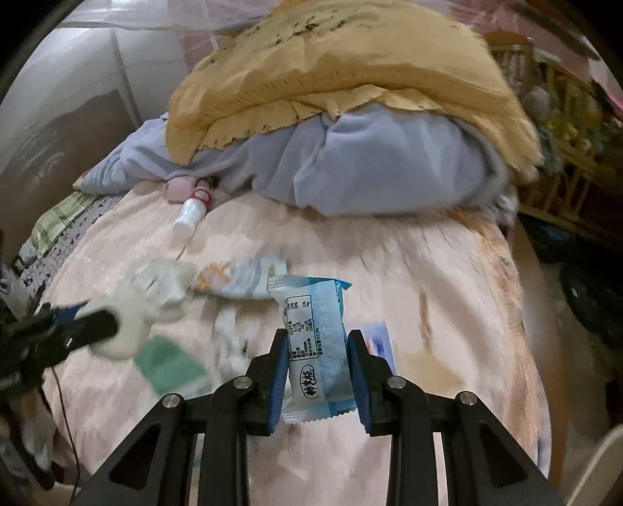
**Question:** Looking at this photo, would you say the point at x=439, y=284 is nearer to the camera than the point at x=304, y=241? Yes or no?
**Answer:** Yes.

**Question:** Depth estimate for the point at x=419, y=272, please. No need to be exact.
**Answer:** Approx. 9 inches.

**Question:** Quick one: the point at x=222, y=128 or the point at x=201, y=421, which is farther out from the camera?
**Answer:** The point at x=222, y=128.

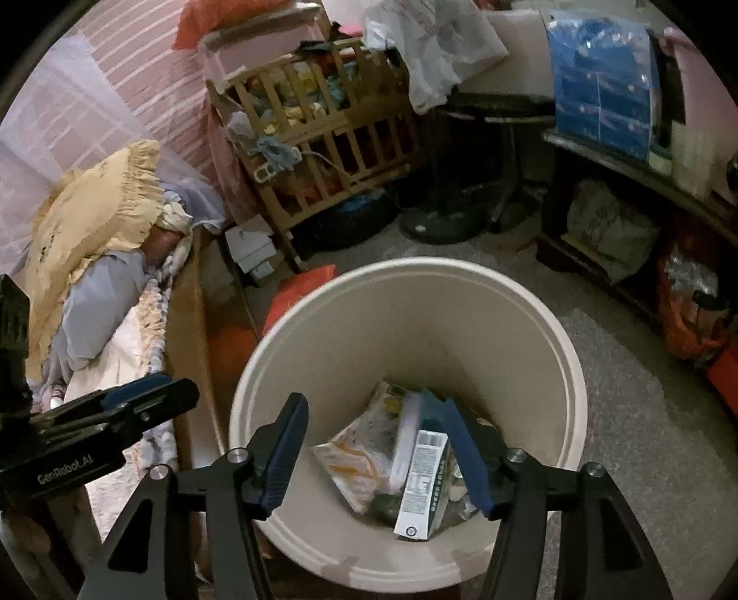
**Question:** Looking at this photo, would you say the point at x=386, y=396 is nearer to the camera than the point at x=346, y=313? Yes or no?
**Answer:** No.

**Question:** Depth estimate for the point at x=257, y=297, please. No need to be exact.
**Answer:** Approx. 42 inches.

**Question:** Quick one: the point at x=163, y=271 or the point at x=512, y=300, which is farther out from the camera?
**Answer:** The point at x=163, y=271.

